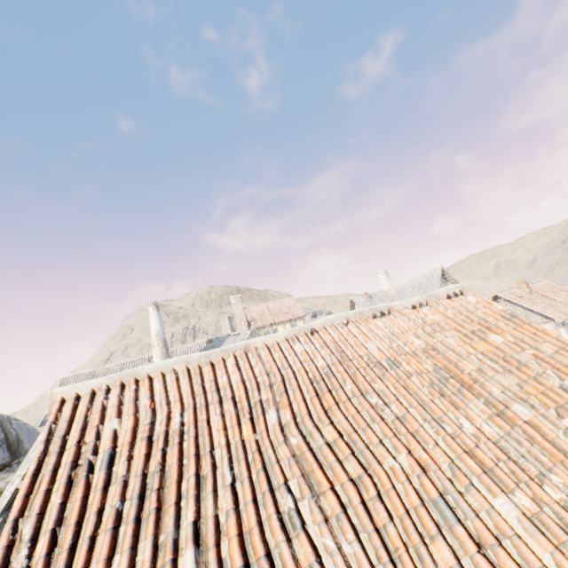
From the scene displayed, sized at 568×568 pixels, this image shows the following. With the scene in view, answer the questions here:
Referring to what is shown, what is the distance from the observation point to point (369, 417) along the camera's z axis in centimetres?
360

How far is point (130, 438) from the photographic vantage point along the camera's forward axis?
3.42 meters

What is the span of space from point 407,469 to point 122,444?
329 cm

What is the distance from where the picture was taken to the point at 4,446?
44.9 feet

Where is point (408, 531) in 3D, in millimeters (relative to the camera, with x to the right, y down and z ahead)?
(1123, 2227, 2559)

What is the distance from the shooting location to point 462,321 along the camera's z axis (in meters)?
5.29

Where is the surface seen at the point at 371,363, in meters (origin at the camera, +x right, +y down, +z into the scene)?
(1.36, 1.24, 4.43)

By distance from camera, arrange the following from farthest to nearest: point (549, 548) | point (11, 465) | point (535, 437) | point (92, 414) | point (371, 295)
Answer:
point (371, 295)
point (11, 465)
point (92, 414)
point (535, 437)
point (549, 548)

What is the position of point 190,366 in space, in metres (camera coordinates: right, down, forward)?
(-1.49, 1.32, 4.51)

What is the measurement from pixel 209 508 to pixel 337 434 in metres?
1.55

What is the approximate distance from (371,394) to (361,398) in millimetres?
186

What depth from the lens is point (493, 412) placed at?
355 cm

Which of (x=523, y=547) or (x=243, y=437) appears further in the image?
(x=243, y=437)

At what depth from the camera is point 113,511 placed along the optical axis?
2.75 meters

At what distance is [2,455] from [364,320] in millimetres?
18263

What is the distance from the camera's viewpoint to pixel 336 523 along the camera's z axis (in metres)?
2.66

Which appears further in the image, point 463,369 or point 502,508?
point 463,369

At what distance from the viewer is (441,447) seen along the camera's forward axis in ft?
10.6

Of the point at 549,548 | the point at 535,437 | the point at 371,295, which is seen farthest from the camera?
the point at 371,295

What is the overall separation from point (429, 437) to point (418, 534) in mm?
1034

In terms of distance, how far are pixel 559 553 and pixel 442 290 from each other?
4434mm

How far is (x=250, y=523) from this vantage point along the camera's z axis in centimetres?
267
